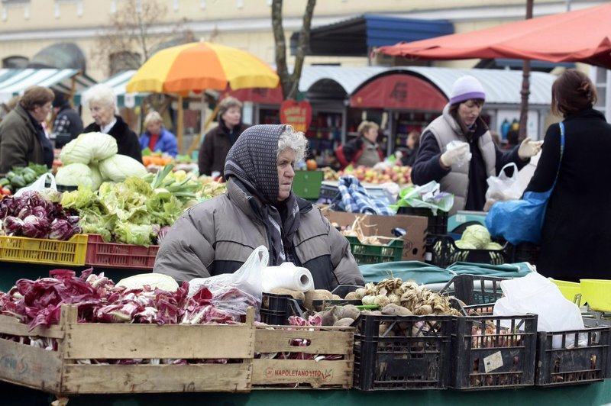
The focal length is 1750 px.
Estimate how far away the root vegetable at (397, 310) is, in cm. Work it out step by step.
Edges: (381, 311), (412, 313)
True size ≈ 11.9 cm
Apparent size = sqrt((412 - 381)^2 + (313 - 311)^2) = 31 px
Depth = focal length * true size / apparent size = 1750 * 11.9 / 31 = 671.8 cm
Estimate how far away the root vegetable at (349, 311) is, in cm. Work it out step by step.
Edges: (338, 311), (360, 311)
True size ≈ 8.4 cm
Apparent size = 360 - 338 = 22 px
Depth = focal length * true size / apparent size = 1750 * 8.4 / 22 = 668.2 cm
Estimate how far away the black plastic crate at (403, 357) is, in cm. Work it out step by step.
Edges: (353, 352), (450, 352)
True size ≈ 36.1 cm
Apparent size = 450 - 353 = 97 px
Depth = focal length * true size / apparent size = 1750 * 36.1 / 97 = 651.3 cm
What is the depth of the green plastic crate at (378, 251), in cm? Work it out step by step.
Edges: (350, 247), (403, 249)
True size ≈ 34.5 cm
Apparent size = sqrt((403 - 350)^2 + (249 - 247)^2) = 53 px
Depth = focal length * true size / apparent size = 1750 * 34.5 / 53 = 1139.2 cm
